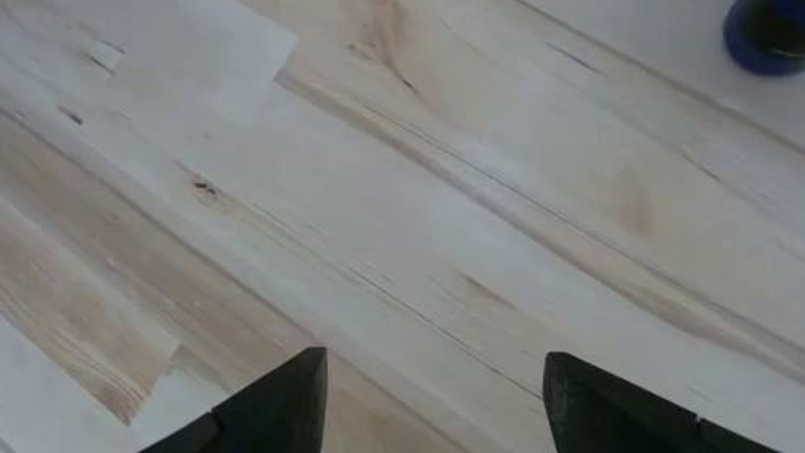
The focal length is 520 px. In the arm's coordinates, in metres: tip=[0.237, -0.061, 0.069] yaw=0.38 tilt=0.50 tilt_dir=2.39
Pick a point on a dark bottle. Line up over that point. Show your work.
Dark bottle: at (786, 24)
Where the gripper would land: (470, 352)
Gap right in the picture: about 0.095 m
Gap up in the picture: about 0.098 m
Picture right, in the arm's axes = (cos(yaw), sin(yaw)) = (cos(0.38), sin(0.38)) = (0.929, 0.371)
Picture up, in the arm's axes = (-sin(yaw), cos(yaw)) = (-0.371, 0.929)
Move = gap right * picture right + gap up * picture up = 0.095 * (0.929, 0.371) + 0.098 * (-0.371, 0.929) = (0.052, 0.126) m
Target = tip + move = (0.237, -0.061) + (0.052, 0.126) = (0.289, 0.065) m
Distance to move = sqrt(0.052^2 + 0.126^2) = 0.136 m
Already lined up (within 0.02 m)? 0.136 >= 0.02, so no
